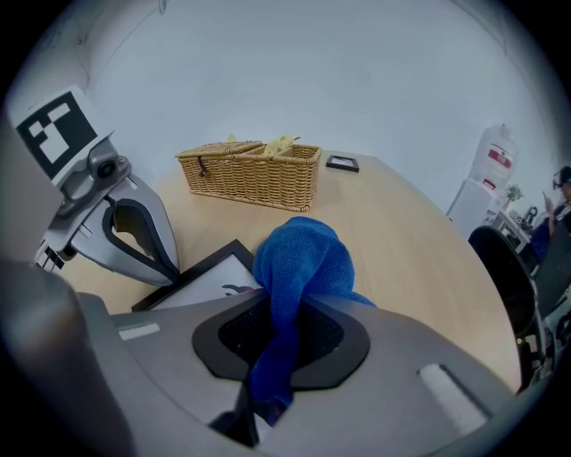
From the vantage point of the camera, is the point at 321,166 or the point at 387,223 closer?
the point at 387,223

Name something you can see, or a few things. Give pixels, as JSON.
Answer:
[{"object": "dispenser", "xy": [492, 182]}, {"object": "red label", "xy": [497, 157]}]

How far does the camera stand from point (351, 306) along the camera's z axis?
0.069 meters

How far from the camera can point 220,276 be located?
130 millimetres

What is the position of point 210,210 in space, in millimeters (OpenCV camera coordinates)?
(-145, -29, 236)

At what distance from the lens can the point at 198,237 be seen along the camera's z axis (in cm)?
18.2

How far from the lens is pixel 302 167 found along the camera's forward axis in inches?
7.25

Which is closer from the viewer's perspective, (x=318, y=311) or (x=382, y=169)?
(x=318, y=311)

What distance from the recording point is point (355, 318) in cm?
5.6

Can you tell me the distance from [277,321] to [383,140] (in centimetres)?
93.5

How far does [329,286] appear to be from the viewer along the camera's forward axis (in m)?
0.100

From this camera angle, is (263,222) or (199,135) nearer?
(263,222)

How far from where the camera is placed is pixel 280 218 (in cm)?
21.8

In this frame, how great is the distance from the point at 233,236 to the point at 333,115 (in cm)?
77.9

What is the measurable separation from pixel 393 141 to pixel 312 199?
794 mm

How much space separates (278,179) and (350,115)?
27.87 inches

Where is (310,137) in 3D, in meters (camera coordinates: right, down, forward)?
(0.134, -0.494, 0.666)

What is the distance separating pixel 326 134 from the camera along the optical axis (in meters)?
0.643
